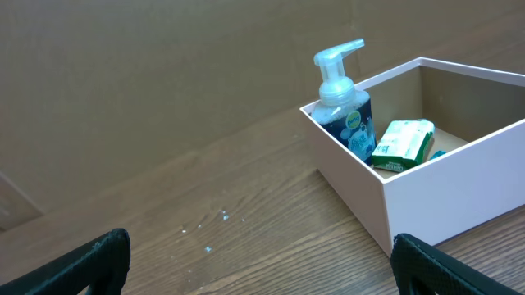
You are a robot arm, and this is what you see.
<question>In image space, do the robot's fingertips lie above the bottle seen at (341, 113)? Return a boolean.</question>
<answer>false</answer>
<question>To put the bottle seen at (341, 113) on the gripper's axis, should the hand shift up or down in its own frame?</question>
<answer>down</answer>
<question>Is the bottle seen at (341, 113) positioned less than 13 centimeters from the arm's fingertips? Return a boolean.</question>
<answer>false</answer>
